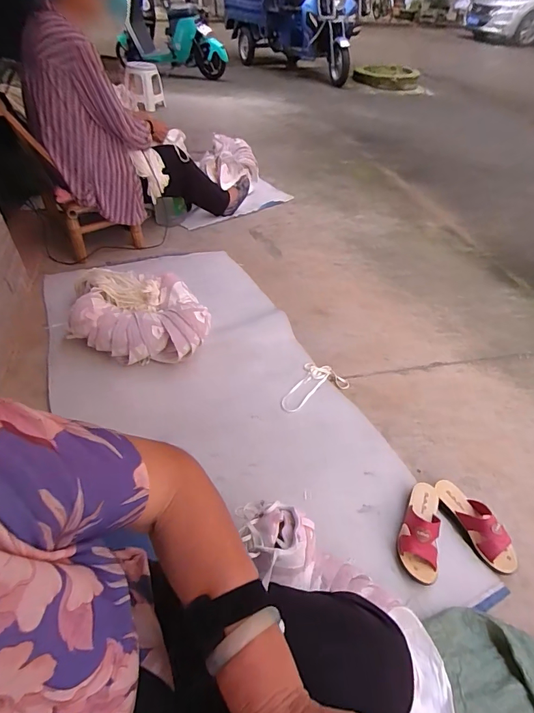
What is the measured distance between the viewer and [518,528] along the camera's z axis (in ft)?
3.293

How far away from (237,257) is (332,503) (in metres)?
1.148

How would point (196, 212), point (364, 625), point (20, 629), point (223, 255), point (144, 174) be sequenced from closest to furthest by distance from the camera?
1. point (20, 629)
2. point (364, 625)
3. point (144, 174)
4. point (223, 255)
5. point (196, 212)

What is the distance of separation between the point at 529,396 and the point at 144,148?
1650mm

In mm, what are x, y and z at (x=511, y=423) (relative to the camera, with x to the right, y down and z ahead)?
(761, 208, 1244)

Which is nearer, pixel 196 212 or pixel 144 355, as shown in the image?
pixel 144 355

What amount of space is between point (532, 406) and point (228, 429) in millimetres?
997

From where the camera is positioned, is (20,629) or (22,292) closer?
(20,629)

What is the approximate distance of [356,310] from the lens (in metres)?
1.568

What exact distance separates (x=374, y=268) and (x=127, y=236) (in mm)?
1116

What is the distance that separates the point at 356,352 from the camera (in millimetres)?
1404

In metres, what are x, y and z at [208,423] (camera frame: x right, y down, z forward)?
(-0.165, 0.191, 1.134)

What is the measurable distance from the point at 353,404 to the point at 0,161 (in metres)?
1.625

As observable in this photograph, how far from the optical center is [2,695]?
0.674 feet

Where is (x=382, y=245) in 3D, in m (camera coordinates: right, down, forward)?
(0.585, -0.561, 2.022)

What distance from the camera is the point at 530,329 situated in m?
1.628

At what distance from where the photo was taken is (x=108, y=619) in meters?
0.277

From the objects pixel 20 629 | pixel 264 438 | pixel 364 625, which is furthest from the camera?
pixel 264 438

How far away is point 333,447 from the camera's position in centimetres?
110.9

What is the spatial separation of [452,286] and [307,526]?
146.0cm

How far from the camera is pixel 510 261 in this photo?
2000 millimetres

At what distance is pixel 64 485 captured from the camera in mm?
251
